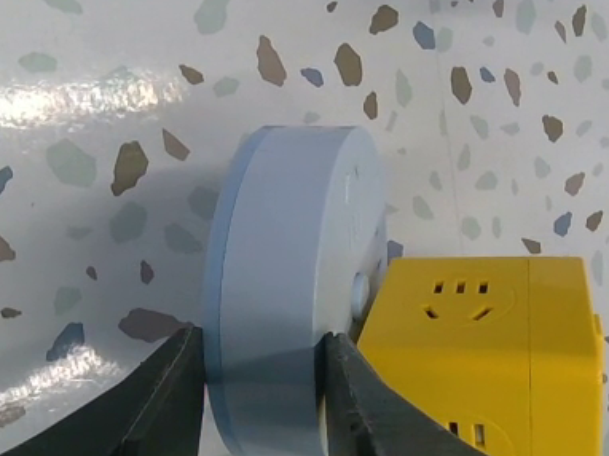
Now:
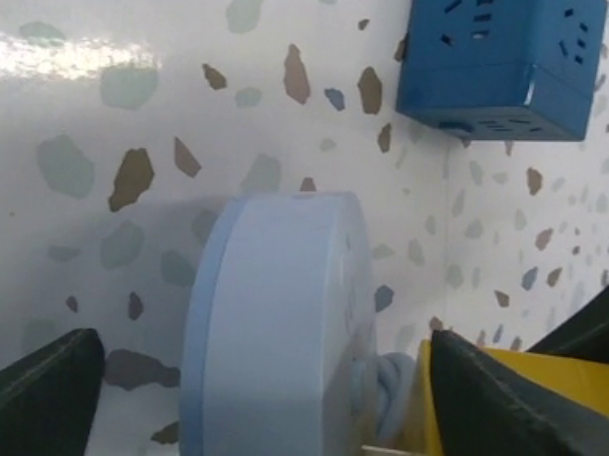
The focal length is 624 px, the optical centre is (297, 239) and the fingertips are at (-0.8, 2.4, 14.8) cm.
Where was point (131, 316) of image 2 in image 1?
[144, 281]
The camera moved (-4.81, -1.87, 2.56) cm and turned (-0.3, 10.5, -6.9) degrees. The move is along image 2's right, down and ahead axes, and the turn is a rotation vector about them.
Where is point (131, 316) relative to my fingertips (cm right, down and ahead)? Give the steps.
Match in image 1: (144, 281)
Lens distortion: small
Without the rotation = (144, 281) rotated by (0.3, -10.5, 6.9) degrees = (12, 253)
Parallax in x = 12 - 131 = -119 px
Pixels from centre = 12 - 297 = -285 px
Depth = (focal length × move right - pixels from centre × move ahead) / parallax = (624 × (-4.81) - (-285) × 2.56) / (-119) = (-3001.44 - (-729.6)) / (-119) = -2271.84 / (-119) = 19.1 cm
Right of the camera = (x - centre x) × depth / focal length = (131 - 297) × 19.1 / 624 = -5.1 cm
Down from the camera = (y - centre y) × depth / focal length = (316 - 239) × 19.1 / 624 = 2.4 cm
Offset = (right, down, depth) - fingertips = (-5.1, 2.4, 19.1) - (-0.8, 2.4, 14.8) = (-4.3, 0.0, 4.3) cm
Between the fingers? no
